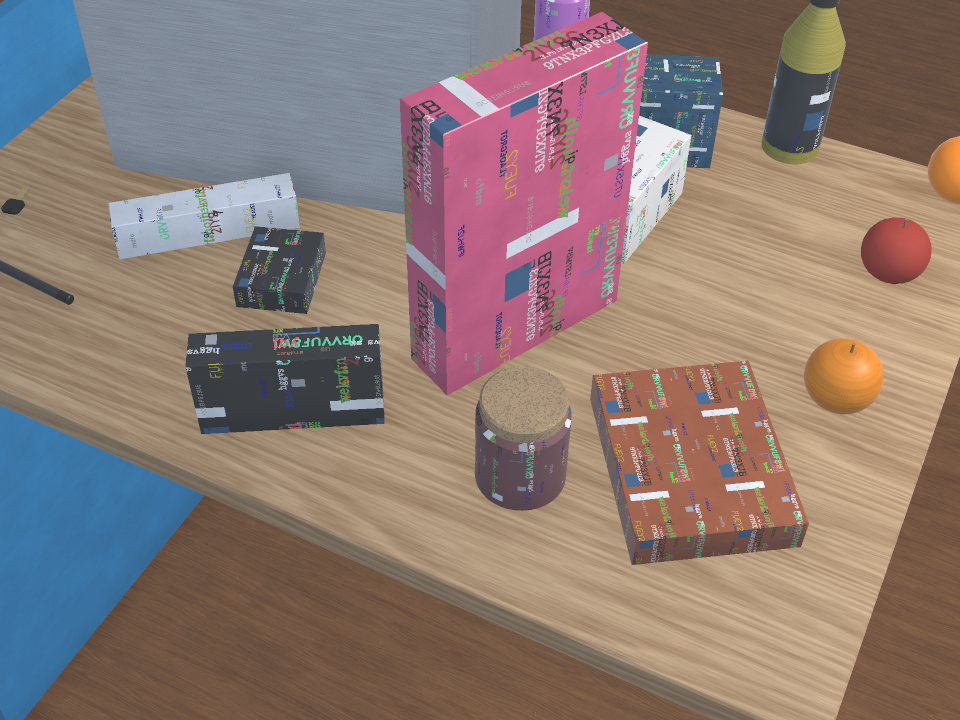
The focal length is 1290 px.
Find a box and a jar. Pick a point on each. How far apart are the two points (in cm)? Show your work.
Box: pixel (286, 378), depth ≈ 109.1 cm
Jar: pixel (522, 438), depth ≈ 101.1 cm
Difference across the image ≈ 20.2 cm
Depth difference = 109.1 - 101.1 = 8.0 cm
Distance = sqrt(difference across the image^2 + depth difference^2) = sqrt(20.2^2 + 8.0^2) = 21.7 cm
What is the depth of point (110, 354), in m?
1.20
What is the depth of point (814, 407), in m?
1.16
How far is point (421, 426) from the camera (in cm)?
114.4
